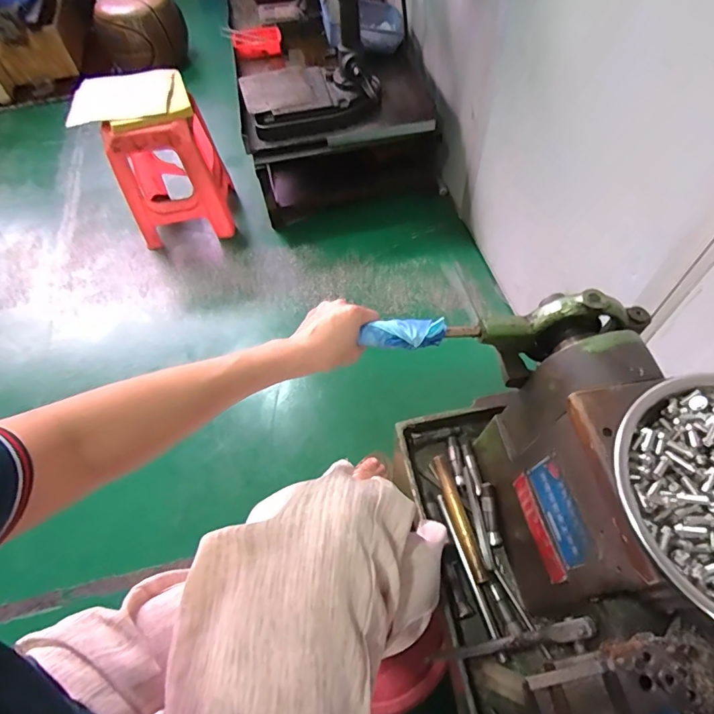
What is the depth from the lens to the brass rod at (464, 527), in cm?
58.8
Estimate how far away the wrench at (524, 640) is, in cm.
46.7
